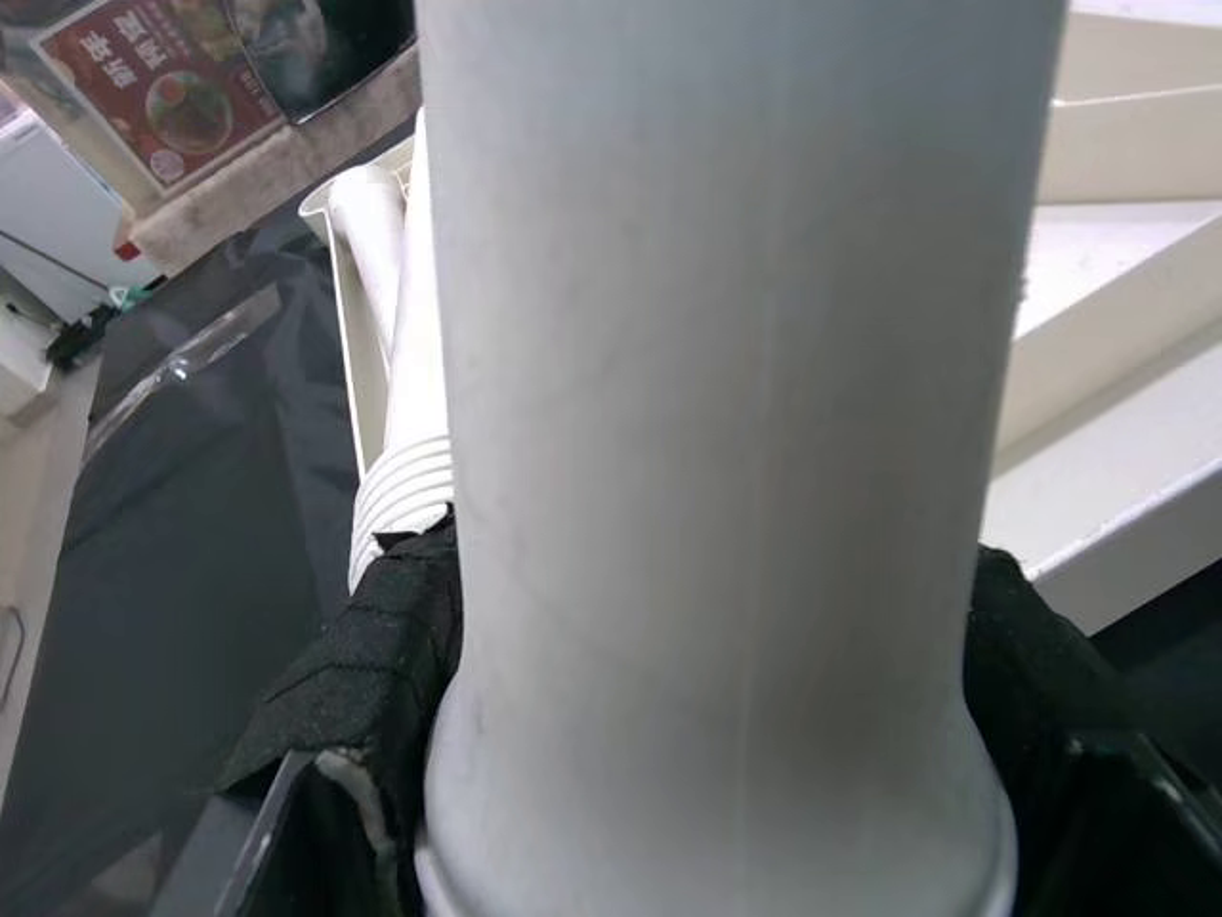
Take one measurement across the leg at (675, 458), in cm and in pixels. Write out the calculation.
Actual size ≈ 4.3 cm
Endpoints: (455, 458), (990, 458)
Size in pixels = 990 − 455 = 535 px
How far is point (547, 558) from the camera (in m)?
0.061
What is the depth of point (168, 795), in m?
0.268
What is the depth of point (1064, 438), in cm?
20.6
